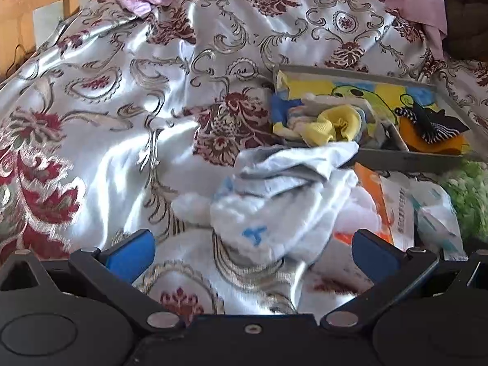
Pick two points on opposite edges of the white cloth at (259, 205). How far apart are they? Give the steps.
Physical size ≈ 14.6 cm
Opposite edges: (173, 209), (345, 202)
Size in pixels = √((345 - 173)² + (209 - 202)²) = 172 px
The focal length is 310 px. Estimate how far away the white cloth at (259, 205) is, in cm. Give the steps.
Distance from the camera = focal length × physical size / size in pixels = 310 × 14.6 / 172 = 26.3 cm
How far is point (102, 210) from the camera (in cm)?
21.3
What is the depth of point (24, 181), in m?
0.19
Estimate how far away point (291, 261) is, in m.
0.23
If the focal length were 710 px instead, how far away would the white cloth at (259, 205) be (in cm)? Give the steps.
Distance from the camera = focal length × physical size / size in pixels = 710 × 14.6 / 172 = 60.3 cm
